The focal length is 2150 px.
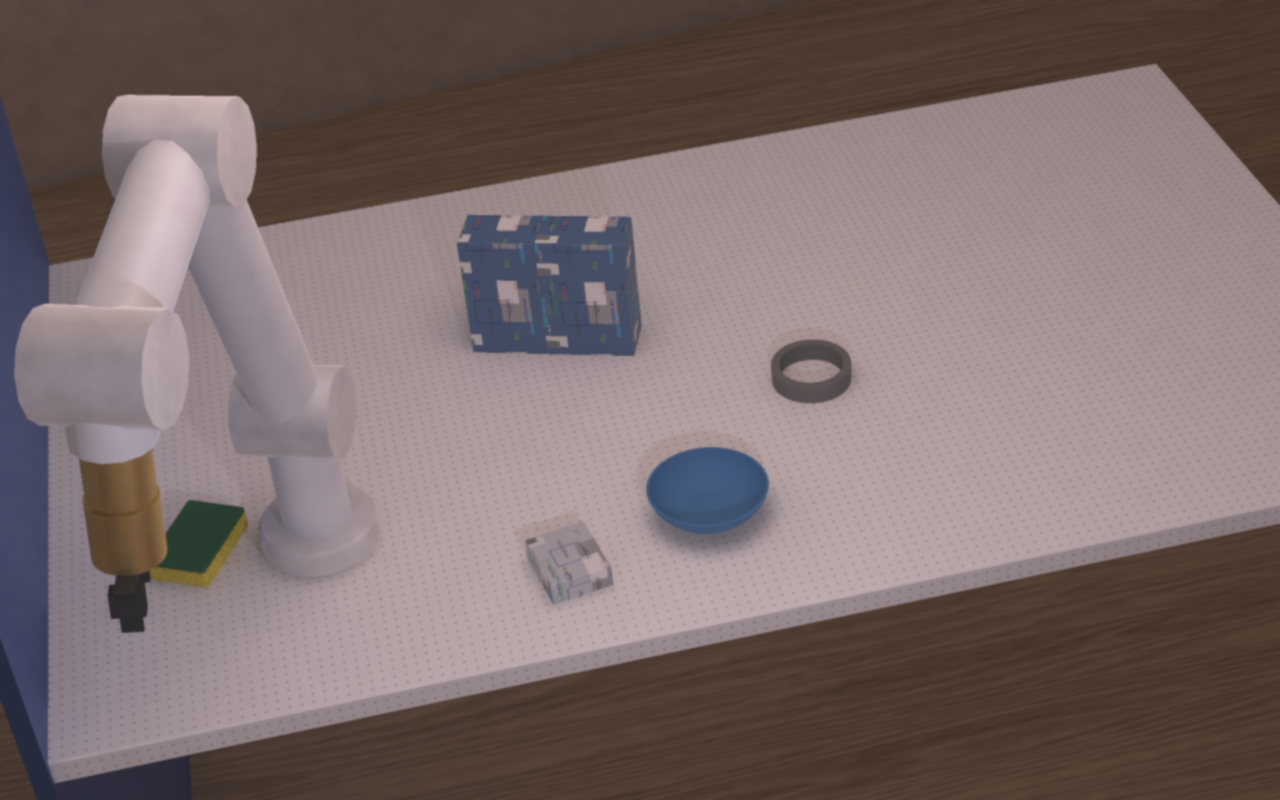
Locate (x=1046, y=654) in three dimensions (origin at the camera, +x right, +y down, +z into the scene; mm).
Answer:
(648, 406, 3429)

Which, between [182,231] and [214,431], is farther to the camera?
[214,431]

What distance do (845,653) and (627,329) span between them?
3.476 feet

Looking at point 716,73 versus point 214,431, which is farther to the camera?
point 716,73

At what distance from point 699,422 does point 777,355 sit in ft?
0.437

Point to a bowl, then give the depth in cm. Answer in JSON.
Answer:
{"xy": [707, 489], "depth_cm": 240.3}

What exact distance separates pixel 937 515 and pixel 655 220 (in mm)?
697

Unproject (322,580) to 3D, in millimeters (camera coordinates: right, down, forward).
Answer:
(-345, 196, 2339)

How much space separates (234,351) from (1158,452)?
3.352ft

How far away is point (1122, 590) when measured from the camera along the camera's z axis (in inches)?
139.03

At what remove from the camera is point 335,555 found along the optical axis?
2.327 meters

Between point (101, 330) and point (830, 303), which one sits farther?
point (830, 303)

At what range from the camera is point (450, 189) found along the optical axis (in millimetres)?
4685

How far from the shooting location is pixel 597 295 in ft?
8.431

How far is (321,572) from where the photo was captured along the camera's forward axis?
2335 millimetres

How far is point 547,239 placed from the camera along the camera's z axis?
2544 millimetres

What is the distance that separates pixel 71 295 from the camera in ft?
9.259

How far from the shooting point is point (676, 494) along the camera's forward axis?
7.858ft
